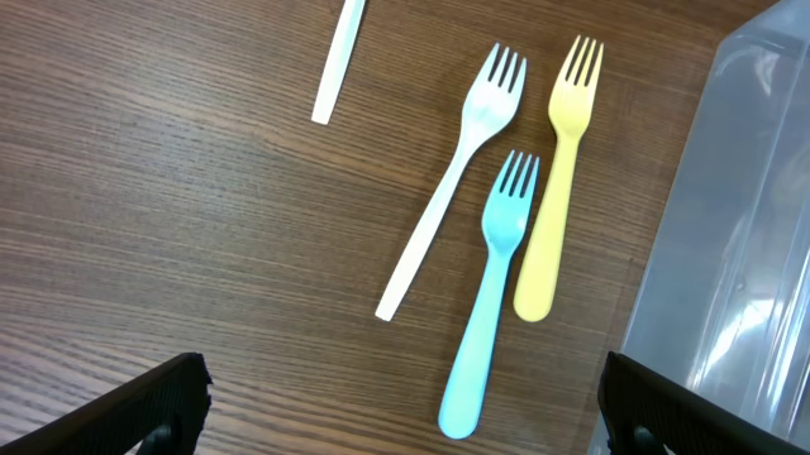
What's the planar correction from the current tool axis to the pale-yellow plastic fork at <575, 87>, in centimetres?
9.7 to the right, 4.2 up
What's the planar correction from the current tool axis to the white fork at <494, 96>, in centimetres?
4.8 to the right, 3.9 up
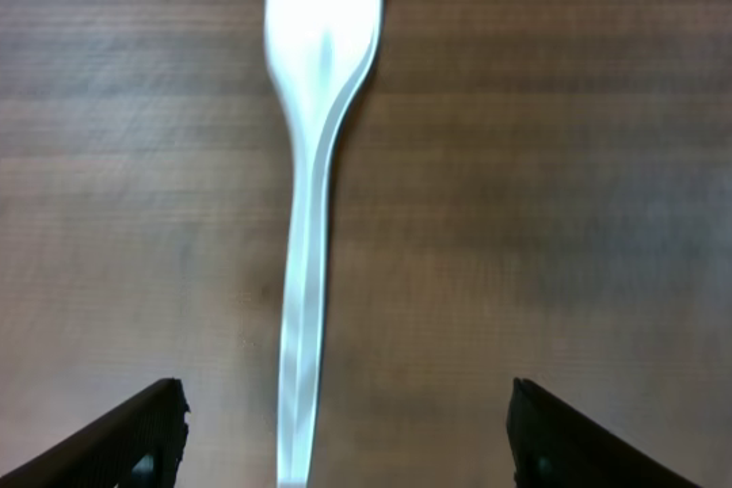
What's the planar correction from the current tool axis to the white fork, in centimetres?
0.6 to the left, 7.2 up
